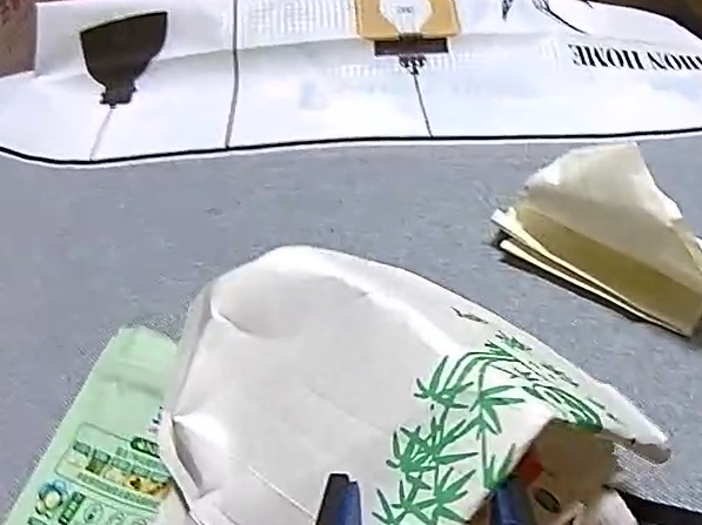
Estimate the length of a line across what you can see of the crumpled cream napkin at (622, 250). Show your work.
Physical size ≈ 8.1 cm
Edge pixels: (542, 168), (698, 328)
Size in the image = √((698 − 542)² + (328 − 168)²) = 223 px
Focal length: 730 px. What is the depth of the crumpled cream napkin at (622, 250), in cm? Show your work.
Depth = focal length × physical size / size in the image = 730 × 8.1 / 223 = 26.5 cm
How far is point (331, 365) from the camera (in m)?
0.142
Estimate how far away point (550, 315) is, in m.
0.251
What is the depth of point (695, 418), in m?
0.220
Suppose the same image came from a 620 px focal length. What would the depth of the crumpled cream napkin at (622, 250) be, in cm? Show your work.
Depth = focal length × physical size / size in the image = 620 × 8.1 / 223 = 22.5 cm
